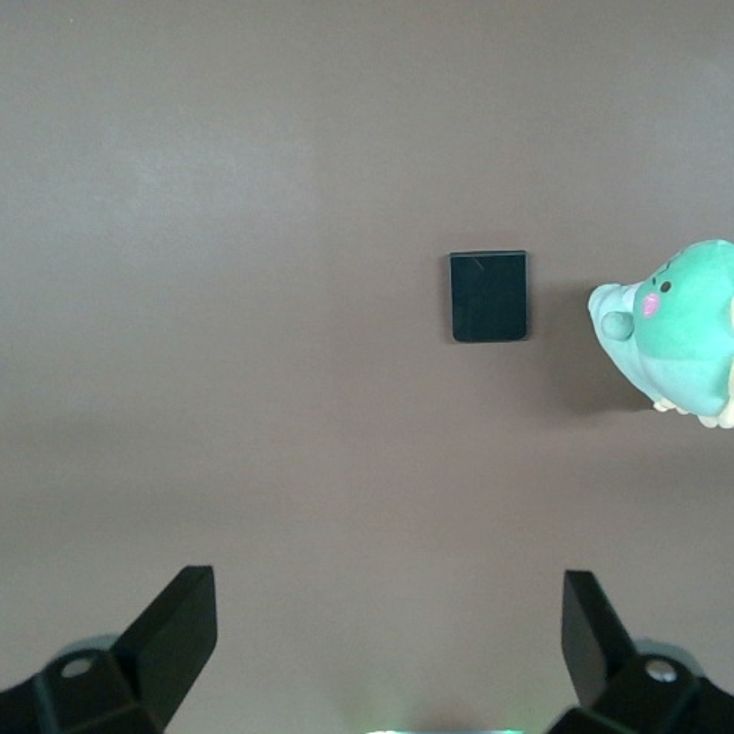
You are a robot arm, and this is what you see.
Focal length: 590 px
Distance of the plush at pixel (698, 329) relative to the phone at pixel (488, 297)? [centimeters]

They're about 21.5 cm apart.

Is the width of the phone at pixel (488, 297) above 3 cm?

Yes

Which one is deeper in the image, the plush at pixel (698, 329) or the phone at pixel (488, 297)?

The farther one is the phone.

